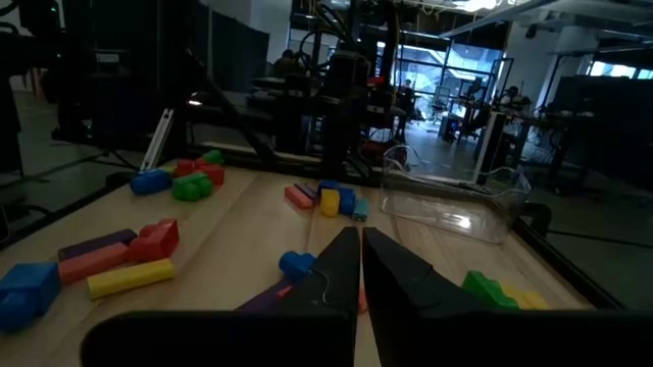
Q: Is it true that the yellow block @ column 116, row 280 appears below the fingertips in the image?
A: Yes.
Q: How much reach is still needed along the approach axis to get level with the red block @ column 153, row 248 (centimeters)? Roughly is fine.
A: 23 centimeters.
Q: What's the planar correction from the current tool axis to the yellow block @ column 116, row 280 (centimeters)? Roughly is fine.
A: 22 centimeters to the left; 15 centimeters down.
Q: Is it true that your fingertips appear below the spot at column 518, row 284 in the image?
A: No.
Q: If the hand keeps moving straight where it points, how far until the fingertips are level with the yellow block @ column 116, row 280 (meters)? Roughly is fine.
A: 0.18 meters.
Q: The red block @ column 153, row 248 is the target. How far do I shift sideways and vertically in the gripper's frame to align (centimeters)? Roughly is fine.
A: 21 centimeters to the left; 14 centimeters down.
